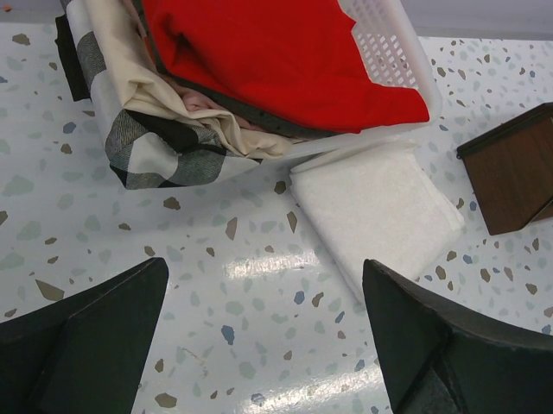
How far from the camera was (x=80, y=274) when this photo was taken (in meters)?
0.34

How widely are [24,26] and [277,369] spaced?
0.50 meters

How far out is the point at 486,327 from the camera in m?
0.08

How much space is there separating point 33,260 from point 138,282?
11.76 inches

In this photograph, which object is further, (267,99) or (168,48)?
(267,99)

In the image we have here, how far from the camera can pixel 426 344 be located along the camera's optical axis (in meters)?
0.09

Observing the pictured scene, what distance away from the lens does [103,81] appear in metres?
0.23

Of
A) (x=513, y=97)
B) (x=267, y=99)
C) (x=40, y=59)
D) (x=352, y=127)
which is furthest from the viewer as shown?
(x=513, y=97)

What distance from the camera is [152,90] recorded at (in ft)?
0.69

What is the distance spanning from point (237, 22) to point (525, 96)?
1.854 feet

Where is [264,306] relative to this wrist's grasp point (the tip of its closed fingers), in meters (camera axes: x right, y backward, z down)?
(-0.011, -0.230, 0.084)

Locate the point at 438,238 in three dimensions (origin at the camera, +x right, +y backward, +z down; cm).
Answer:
(19.3, -41.4, 3.6)

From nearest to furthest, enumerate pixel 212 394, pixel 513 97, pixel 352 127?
pixel 352 127 → pixel 212 394 → pixel 513 97

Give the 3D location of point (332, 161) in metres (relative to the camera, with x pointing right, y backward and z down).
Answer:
(0.060, -0.406, -0.058)

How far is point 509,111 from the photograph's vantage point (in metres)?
0.56

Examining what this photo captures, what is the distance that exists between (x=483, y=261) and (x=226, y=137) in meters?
0.40

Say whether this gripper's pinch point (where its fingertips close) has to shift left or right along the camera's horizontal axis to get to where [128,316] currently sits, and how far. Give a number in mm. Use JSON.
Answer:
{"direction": "left", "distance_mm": 42}

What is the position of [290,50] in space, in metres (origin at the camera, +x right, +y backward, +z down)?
(0.009, -0.335, -0.159)

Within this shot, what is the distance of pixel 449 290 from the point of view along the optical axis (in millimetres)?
439

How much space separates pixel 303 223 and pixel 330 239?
0.143 feet

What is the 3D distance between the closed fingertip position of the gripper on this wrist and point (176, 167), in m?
0.14

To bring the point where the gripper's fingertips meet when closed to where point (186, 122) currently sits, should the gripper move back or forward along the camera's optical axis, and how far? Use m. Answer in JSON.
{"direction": "forward", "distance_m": 0.095}

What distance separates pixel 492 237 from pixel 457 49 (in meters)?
0.33

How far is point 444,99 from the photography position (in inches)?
20.89

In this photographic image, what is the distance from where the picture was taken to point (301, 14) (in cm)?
35.1

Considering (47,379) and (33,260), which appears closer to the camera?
(47,379)

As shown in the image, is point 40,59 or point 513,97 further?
point 513,97
